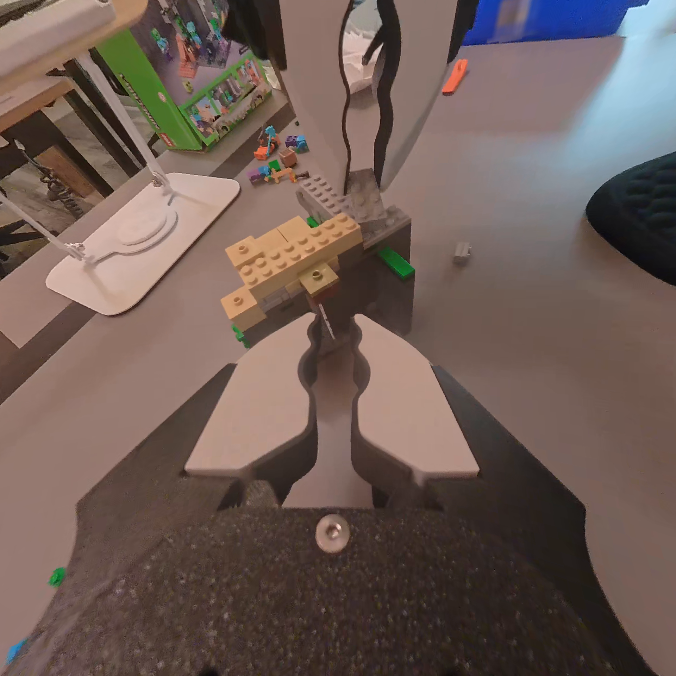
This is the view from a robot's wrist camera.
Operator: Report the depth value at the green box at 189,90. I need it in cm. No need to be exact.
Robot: Looks like 39 cm.
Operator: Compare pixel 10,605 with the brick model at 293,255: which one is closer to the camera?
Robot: The brick model at 293,255 is the nearer one.
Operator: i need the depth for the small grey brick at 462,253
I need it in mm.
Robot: The camera is 234 mm from the small grey brick at 462,253.
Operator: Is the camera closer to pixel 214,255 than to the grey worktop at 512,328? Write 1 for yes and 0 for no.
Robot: 0
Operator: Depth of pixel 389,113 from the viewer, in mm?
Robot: About 128 mm from the camera.
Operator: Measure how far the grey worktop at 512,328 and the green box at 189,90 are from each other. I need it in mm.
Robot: Roughly 510 mm in a straight line.
